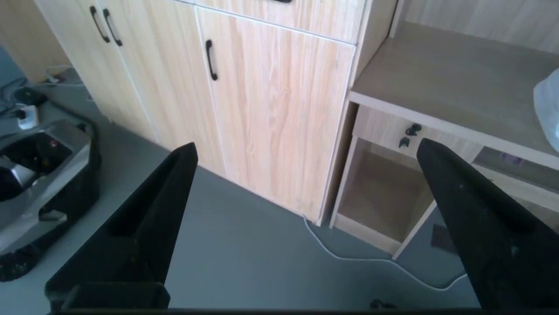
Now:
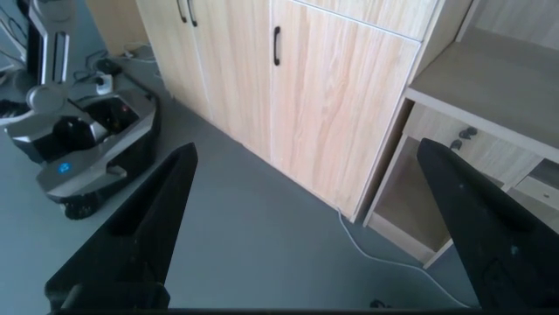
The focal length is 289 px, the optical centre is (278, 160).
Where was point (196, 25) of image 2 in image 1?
[120, 44]
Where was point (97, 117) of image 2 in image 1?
[19, 159]
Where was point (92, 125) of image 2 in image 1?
[14, 169]
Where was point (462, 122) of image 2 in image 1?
[406, 119]
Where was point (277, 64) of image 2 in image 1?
[215, 78]
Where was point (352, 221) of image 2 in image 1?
[318, 225]
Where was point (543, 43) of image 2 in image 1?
[466, 32]
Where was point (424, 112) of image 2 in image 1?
[370, 113]
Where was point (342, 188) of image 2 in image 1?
[303, 195]
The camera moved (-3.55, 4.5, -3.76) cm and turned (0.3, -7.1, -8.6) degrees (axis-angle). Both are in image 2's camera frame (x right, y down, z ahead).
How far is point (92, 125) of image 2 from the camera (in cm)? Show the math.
Match in image 1: (14, 169)
Lens distortion: small
Without the rotation = (14, 169) rotated by (-0.3, 7.1, 8.6) degrees = (75, 136)
Disparity in x = 75 - 92 = -17 px
Pixels from centre = 75 - 278 = -203 px
Depth = (focal length * move right - pixels from centre * move ahead) / disparity = (289 * (-3.55) - (-203) * (-3.76)) / (-17) = (-1025.95 - 763.28) / (-17) = -1789.23 / (-17) = 105.2 cm
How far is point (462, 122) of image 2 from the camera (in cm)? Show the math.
Match in image 1: (406, 119)
Lens distortion: small
Without the rotation = (406, 119) rotated by (-0.3, 7.1, 8.6) degrees = (456, 142)
Disparity in y = 142 - 122 = 20 px
Pixels from centre = 142 - 160 = -18 px
Depth = (focal length * move down - pixels from centre * move ahead) / disparity = (289 * 4.5 - (-18) * (-3.76)) / 20 = (1300.5 - 67.68) / 20 = 1232.82 / 20 = 61.6 cm
